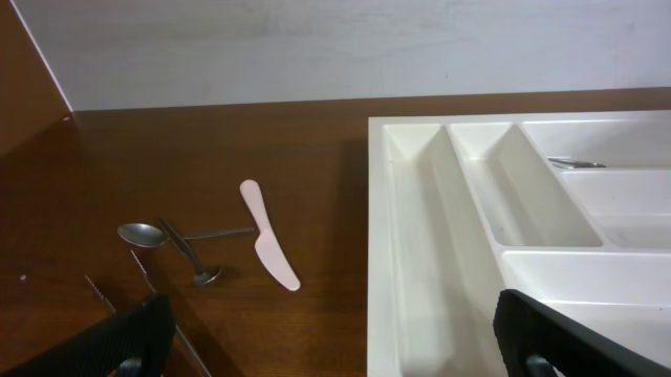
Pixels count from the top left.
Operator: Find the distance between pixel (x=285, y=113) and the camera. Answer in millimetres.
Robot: 571 mm
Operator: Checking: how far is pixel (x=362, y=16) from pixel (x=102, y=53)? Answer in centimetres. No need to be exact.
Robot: 45 cm
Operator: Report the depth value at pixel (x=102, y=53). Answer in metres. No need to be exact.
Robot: 0.59 m
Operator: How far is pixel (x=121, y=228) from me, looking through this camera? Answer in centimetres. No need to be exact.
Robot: 35 cm
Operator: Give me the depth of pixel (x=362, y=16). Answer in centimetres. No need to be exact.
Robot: 54 cm
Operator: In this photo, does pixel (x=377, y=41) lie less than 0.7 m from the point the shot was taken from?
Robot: yes
